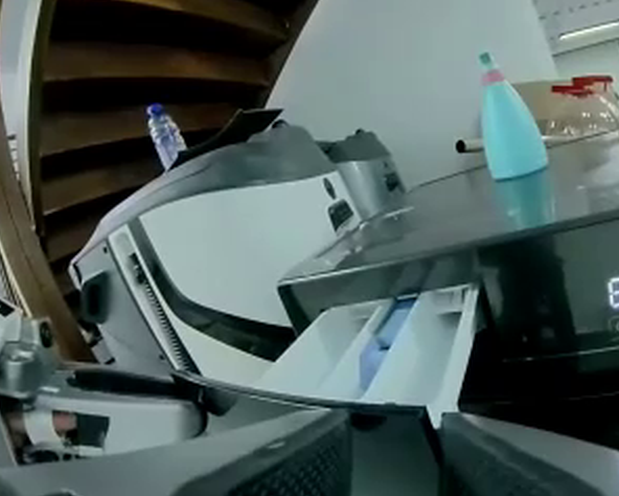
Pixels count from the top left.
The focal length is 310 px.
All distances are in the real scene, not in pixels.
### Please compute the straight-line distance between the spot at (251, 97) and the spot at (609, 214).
201.8 cm

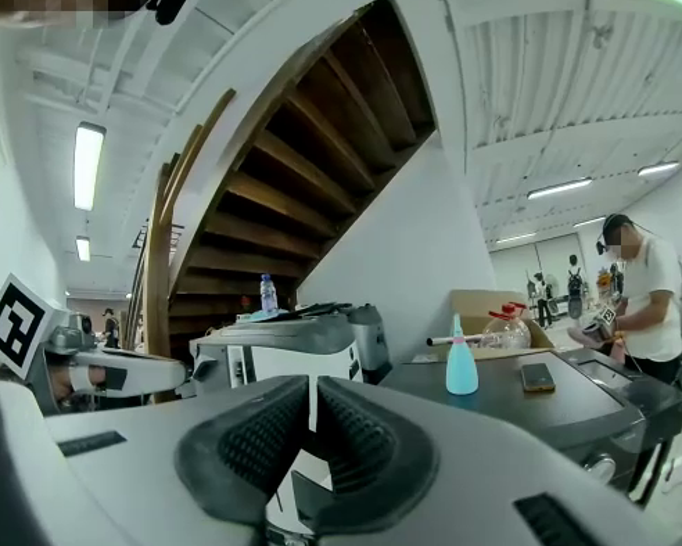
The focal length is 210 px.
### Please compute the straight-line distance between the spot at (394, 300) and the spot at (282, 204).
119.1 cm

